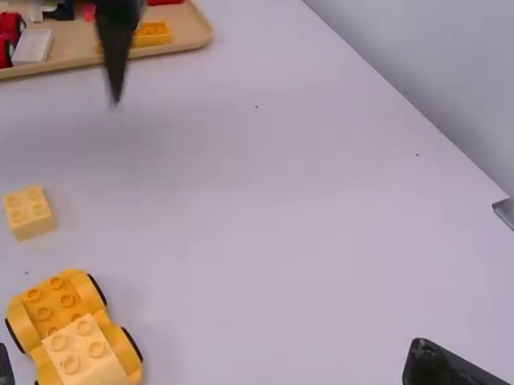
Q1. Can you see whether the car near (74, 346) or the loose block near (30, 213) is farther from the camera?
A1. The loose block

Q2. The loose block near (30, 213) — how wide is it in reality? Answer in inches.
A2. 1.3 in

